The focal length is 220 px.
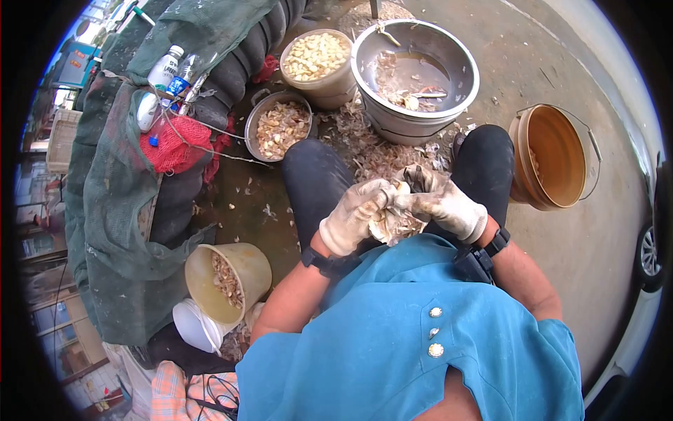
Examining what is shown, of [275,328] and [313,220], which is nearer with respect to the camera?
[275,328]

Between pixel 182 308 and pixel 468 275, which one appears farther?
pixel 182 308

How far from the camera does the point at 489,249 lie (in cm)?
25.4

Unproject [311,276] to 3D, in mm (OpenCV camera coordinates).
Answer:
(-48, 92, 312)

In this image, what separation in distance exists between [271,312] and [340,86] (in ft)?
2.27

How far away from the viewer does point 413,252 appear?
33.4cm

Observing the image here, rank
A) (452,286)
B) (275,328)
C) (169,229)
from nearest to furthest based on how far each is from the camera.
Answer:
1. (452,286)
2. (275,328)
3. (169,229)

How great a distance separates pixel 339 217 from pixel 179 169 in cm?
44.3

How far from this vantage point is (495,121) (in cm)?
70.2

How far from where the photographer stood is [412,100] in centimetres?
46.9

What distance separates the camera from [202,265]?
0.76 m

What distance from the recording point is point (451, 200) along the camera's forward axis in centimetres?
25.4

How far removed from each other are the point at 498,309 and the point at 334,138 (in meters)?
0.79

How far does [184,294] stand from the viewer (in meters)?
0.66

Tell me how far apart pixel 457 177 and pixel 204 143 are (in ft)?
1.88

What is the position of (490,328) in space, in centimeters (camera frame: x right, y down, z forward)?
(15.7, 12.2, 16.7)

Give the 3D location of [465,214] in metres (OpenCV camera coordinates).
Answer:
(0.159, -0.001, 0.250)

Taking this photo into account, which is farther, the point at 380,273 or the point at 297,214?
the point at 297,214

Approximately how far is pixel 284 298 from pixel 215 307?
69.6cm

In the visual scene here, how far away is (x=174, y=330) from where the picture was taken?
647mm

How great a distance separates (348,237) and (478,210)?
0.614 feet

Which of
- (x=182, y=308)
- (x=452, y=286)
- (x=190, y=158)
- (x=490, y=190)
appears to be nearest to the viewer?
(x=452, y=286)

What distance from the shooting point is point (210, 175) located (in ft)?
2.91
